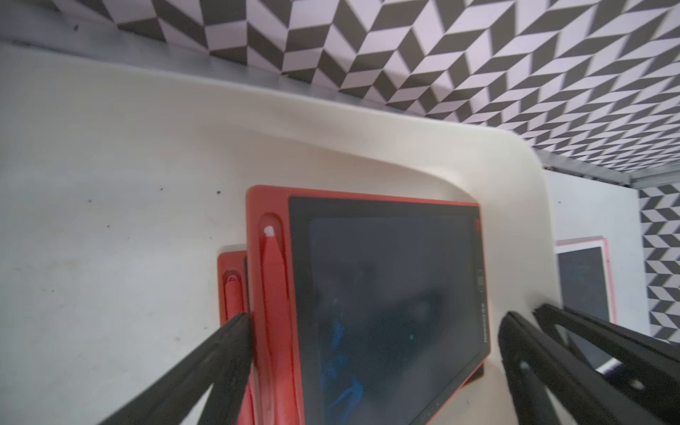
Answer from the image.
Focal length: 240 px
Input: The point at x=452, y=74 nearer to the lens than the point at x=510, y=322? Yes or no?
Output: no
Input: The point at x=608, y=215 nearer to the lens than the point at x=142, y=194? Yes or no?
Output: no
Input: The point at x=563, y=62 nearer to the lens than the point at x=290, y=391? Yes or no?
Output: no
